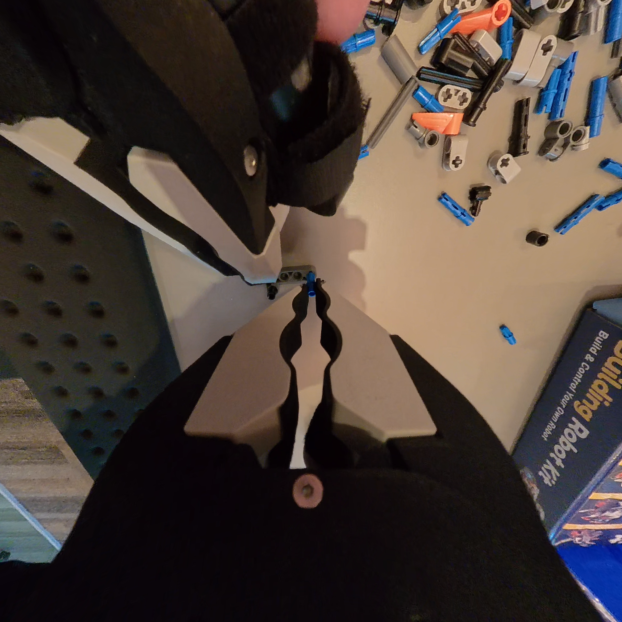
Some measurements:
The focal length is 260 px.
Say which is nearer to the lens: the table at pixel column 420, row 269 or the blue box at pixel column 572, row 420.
The table sits closer.

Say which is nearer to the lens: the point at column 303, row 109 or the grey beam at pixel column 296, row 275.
The point at column 303, row 109 sits closer.

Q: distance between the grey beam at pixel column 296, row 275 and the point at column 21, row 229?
Somewhere around 13.7 centimeters.

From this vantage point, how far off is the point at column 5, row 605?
Looks like 16.9 centimeters.

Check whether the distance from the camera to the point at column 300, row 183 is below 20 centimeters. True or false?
true

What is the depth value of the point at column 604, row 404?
Estimated at 16.8 centimeters.

